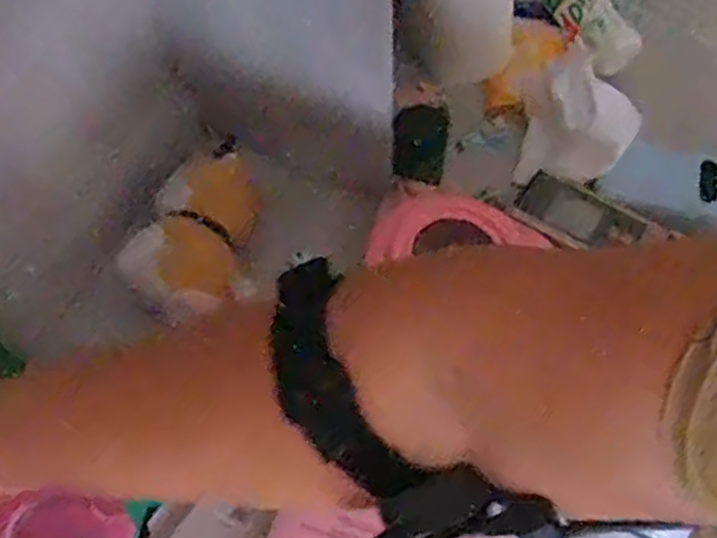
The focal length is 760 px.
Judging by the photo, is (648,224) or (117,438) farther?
(648,224)

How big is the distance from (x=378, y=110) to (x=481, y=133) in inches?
5.33

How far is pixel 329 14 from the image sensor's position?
53.5 cm

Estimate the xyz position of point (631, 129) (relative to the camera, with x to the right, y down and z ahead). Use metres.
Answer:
(0.219, -0.112, 0.603)

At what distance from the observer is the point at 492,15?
0.705 m

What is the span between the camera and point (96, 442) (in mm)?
503

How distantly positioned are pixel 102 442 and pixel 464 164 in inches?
14.86

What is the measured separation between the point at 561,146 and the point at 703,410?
473 millimetres

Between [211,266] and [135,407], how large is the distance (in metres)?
0.118

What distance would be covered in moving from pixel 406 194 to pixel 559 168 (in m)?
0.129

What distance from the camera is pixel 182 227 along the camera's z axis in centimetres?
57.8

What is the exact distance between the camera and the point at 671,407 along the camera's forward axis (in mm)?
184

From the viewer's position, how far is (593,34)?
27.87 inches

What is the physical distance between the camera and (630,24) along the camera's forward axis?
692 mm

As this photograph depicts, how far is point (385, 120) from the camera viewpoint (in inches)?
23.01

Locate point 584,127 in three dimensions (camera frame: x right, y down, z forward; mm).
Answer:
(183, -114, 608)

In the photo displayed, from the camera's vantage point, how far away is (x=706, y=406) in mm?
175

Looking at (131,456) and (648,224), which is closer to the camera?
(131,456)

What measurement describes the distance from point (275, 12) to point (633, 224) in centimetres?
30.6

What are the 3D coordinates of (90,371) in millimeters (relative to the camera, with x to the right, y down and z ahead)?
(-177, 69, 522)
